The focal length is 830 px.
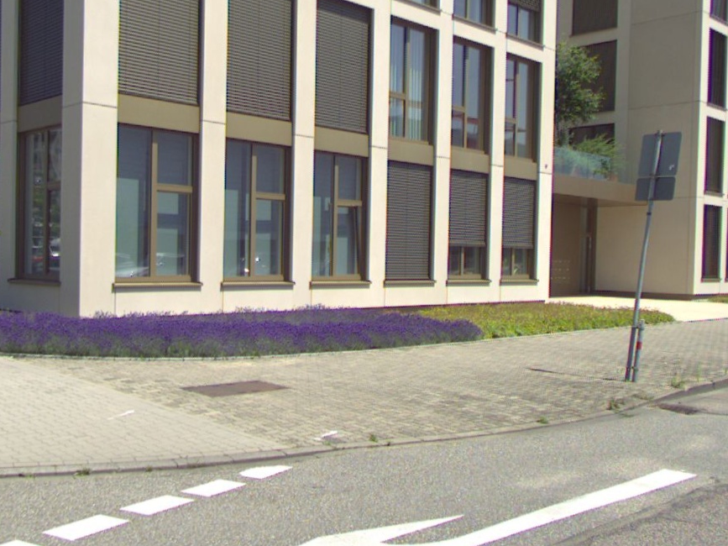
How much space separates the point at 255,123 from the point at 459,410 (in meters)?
9.99

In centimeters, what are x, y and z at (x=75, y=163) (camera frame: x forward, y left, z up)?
(1475, 531, 195)

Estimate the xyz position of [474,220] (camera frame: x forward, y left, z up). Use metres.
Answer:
(24.64, -3.03, 1.43)

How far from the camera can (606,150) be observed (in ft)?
121

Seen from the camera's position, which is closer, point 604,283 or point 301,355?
point 301,355

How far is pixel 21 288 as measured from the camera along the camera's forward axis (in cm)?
1621

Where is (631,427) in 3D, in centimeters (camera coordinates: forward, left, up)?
(944, -276, -157)

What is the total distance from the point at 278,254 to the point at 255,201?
62.2 inches

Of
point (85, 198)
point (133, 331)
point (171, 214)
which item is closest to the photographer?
point (133, 331)

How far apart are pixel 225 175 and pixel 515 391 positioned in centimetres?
901

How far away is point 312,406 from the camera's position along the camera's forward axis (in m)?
9.10

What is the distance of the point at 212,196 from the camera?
17042 millimetres

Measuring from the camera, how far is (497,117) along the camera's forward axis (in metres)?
25.1

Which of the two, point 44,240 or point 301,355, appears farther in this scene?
point 44,240

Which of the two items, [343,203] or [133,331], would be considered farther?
[343,203]

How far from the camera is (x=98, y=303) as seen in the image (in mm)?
14976

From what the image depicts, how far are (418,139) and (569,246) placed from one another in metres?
16.4

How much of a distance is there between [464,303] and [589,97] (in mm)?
17097

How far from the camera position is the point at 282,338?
1309cm

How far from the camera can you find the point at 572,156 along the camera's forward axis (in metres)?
33.9

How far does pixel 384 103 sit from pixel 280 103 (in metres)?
3.44

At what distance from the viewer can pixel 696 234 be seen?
121ft

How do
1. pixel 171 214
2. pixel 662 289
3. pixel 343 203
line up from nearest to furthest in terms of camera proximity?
pixel 171 214, pixel 343 203, pixel 662 289
